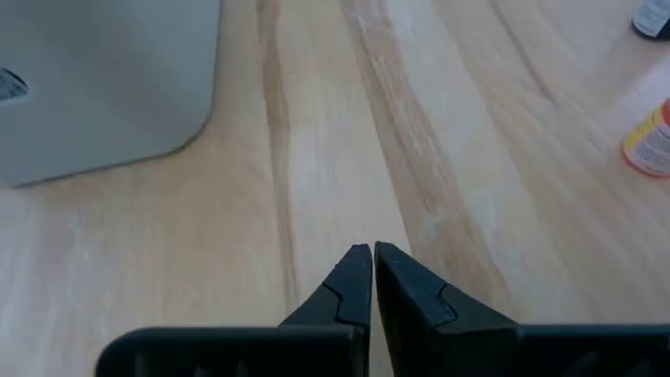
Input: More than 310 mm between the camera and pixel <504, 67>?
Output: no
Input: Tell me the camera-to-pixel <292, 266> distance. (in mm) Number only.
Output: 120
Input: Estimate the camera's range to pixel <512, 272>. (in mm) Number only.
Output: 107
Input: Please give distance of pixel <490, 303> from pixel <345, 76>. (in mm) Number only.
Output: 112
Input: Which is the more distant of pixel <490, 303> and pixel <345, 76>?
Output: pixel <345, 76>
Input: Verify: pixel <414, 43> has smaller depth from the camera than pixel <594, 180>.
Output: no
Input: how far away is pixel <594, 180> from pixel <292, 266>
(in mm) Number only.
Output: 108
